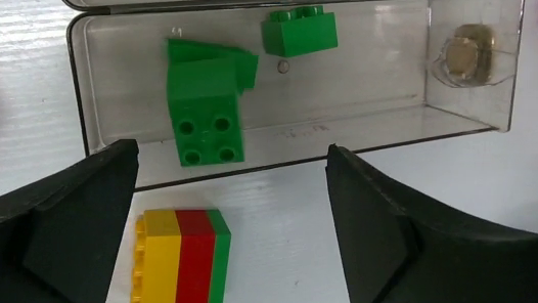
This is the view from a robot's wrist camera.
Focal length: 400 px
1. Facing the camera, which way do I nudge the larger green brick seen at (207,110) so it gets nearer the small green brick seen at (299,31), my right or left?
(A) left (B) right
(A) left
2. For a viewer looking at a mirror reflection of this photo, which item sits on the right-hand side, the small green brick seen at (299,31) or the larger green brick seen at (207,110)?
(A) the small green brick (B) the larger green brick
(B) the larger green brick
